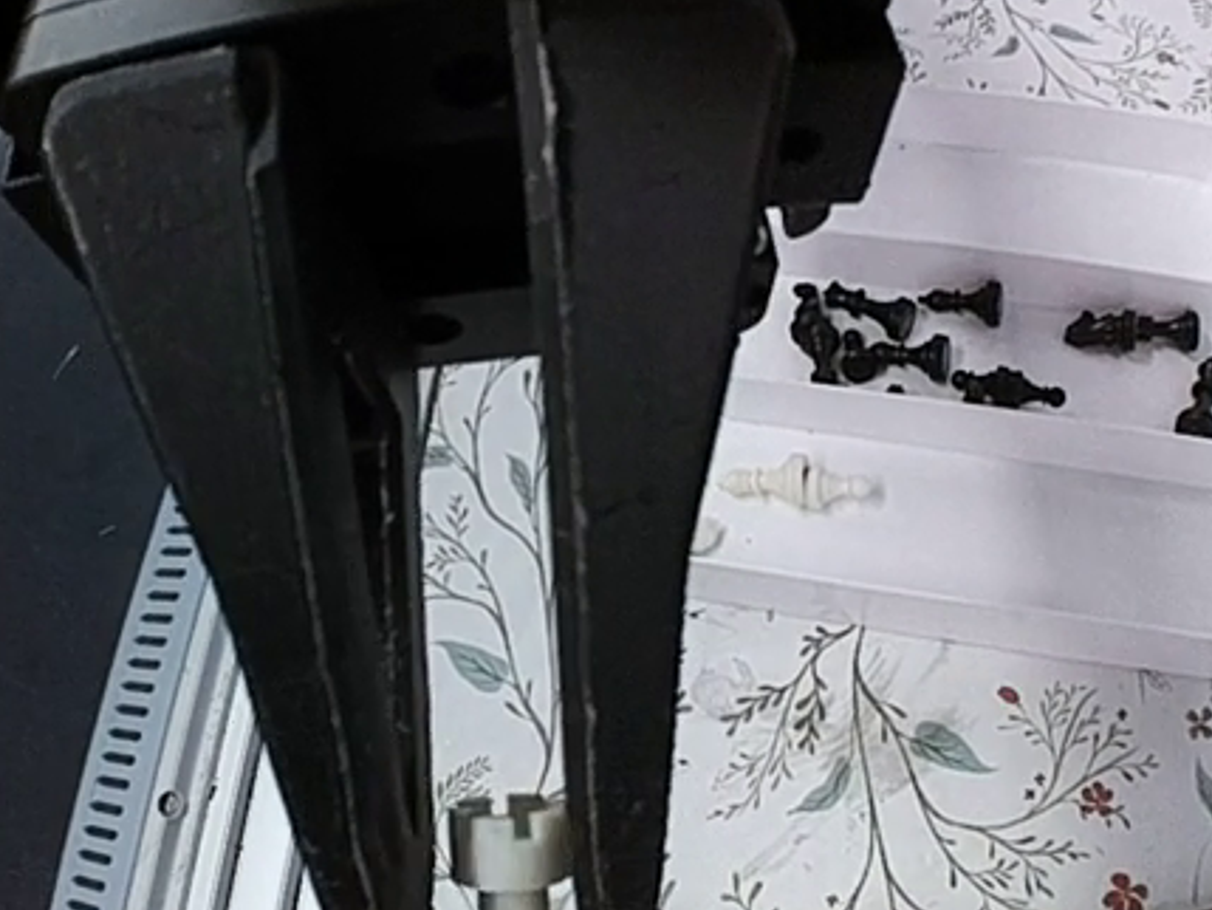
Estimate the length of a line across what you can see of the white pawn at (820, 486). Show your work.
Real size ≈ 5.3 cm
Edge pixels: (739, 469), (871, 498)
Apparent size = √((871 − 739)² + (498 − 469)²) = 135 px
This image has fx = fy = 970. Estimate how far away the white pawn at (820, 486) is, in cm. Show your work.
Distance = focal length × real size / apparent size = 970 × 5.3 / 135 = 38.1 cm
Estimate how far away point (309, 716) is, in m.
0.08
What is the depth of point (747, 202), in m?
0.07
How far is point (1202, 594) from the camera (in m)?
0.29
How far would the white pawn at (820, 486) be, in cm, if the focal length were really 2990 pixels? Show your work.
Distance = focal length × real size / apparent size = 2990 × 5.3 / 135 = 117.4 cm
